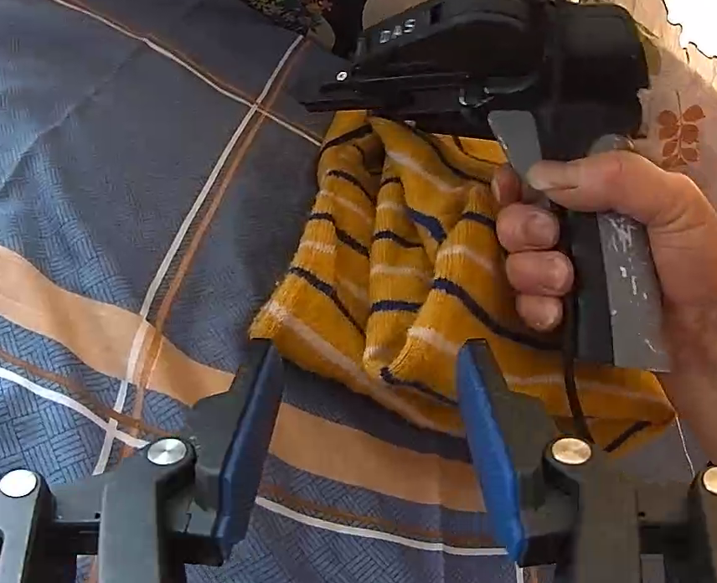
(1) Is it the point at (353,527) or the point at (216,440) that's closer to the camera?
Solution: point at (216,440)
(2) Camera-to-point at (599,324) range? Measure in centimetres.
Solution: 17.1
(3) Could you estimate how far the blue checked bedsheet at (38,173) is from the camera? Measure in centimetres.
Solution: 19.5
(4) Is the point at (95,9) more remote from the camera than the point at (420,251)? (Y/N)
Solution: Y
